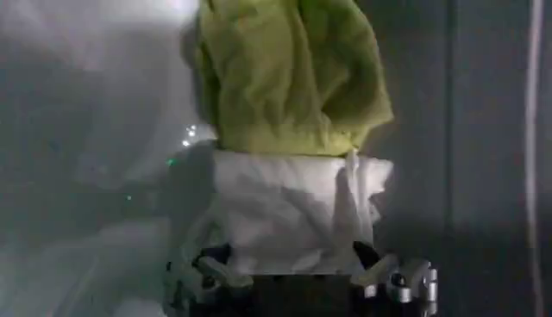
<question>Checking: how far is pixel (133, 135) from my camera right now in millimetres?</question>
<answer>162 millimeters</answer>
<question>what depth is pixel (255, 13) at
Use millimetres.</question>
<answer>155 millimeters</answer>
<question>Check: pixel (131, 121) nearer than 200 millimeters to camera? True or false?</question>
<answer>true</answer>
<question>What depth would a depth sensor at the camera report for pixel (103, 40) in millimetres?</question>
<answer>147 millimeters</answer>
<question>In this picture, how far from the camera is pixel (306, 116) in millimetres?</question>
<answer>161 millimeters</answer>
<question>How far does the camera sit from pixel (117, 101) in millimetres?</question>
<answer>156 millimeters</answer>
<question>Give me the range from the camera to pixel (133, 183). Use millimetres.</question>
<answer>165 millimeters</answer>
